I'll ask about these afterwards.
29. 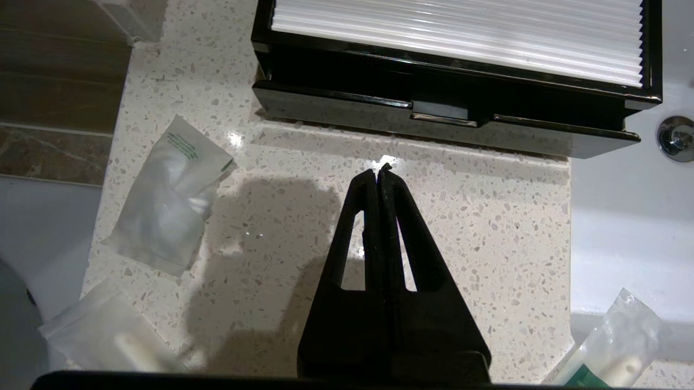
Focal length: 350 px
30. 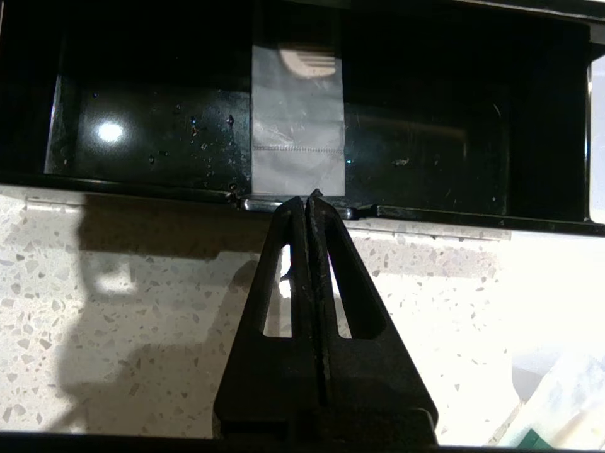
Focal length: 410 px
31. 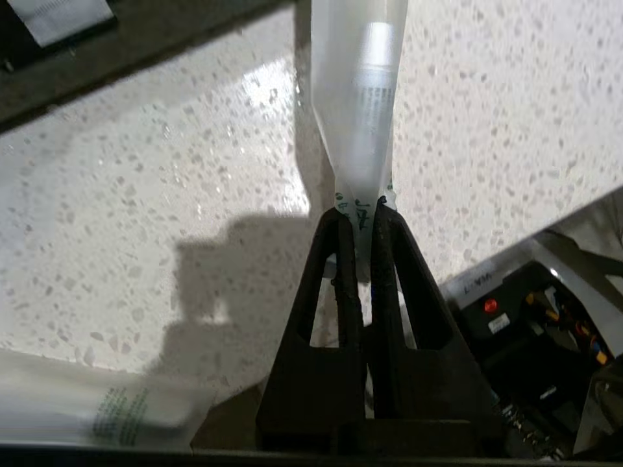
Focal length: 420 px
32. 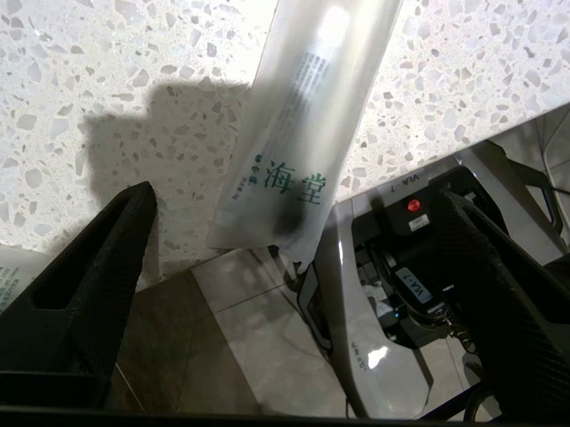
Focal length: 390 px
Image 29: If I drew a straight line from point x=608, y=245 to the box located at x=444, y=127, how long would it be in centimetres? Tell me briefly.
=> Looks like 30.0 cm.
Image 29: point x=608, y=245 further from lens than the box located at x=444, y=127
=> yes
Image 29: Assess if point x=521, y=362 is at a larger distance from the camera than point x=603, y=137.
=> yes
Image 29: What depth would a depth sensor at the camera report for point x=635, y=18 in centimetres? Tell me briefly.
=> Maybe 18.9 cm.
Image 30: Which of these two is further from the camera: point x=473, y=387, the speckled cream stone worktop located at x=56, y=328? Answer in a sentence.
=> It would be point x=473, y=387.
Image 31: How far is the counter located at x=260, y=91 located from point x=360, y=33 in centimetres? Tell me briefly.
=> Estimated: 8.4 cm.
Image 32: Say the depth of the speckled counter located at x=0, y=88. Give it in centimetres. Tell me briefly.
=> 11.3 cm.
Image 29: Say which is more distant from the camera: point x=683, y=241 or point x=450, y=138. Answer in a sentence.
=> Point x=683, y=241 lies farther out.
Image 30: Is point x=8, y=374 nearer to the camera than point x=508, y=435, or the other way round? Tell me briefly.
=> Going with point x=8, y=374.
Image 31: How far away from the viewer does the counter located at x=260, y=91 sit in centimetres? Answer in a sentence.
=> The camera is 18.1 cm from the counter located at x=260, y=91.
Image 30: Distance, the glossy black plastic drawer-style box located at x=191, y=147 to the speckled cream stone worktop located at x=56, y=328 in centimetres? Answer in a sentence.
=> The distance is about 9.3 cm.
